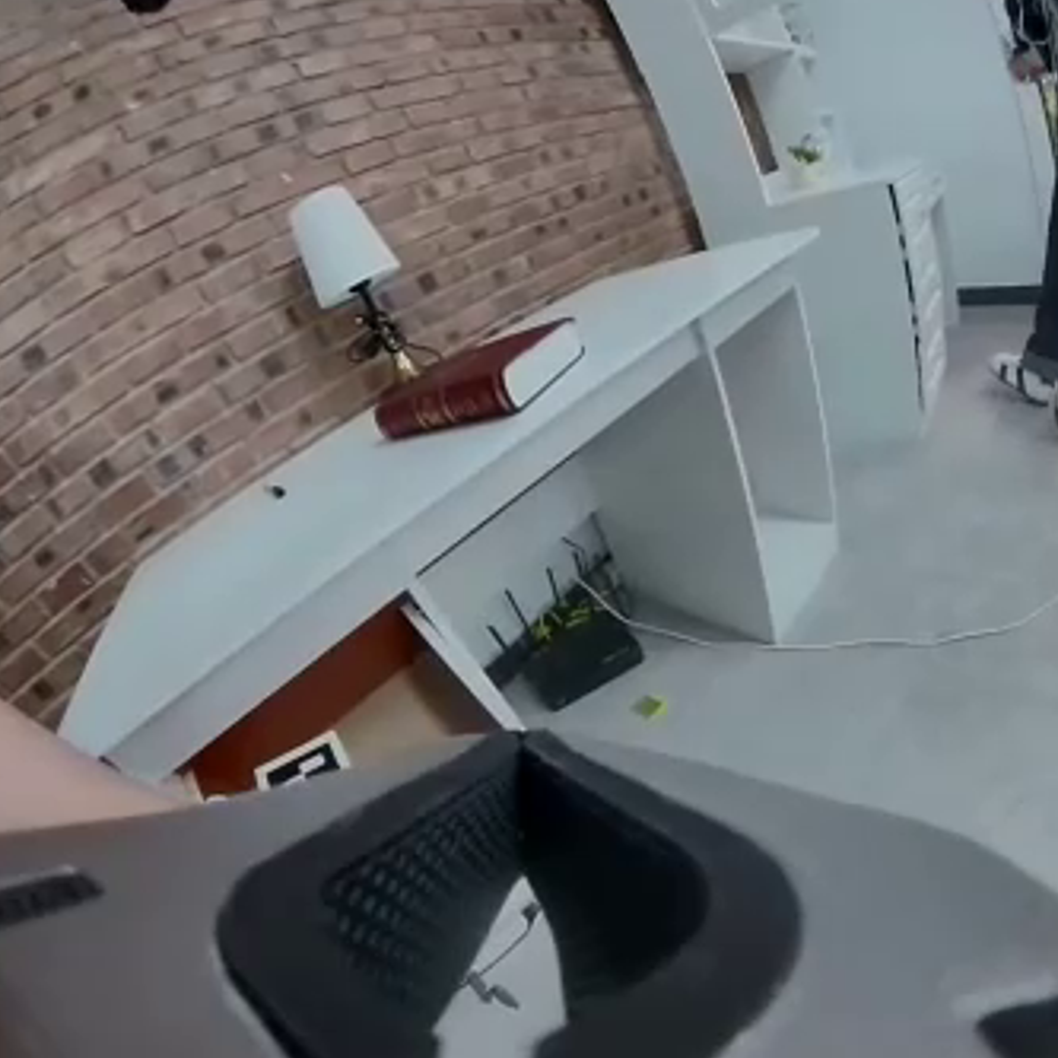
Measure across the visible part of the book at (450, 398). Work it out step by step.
Real span ≈ 25.6 cm
Edge pixels: (379, 430), (580, 341)
Apparent span = sqrt((580 - 379)^2 + (430 - 341)^2) = 220 px
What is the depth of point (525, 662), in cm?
114.1
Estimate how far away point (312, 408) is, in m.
0.87
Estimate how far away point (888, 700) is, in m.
0.70
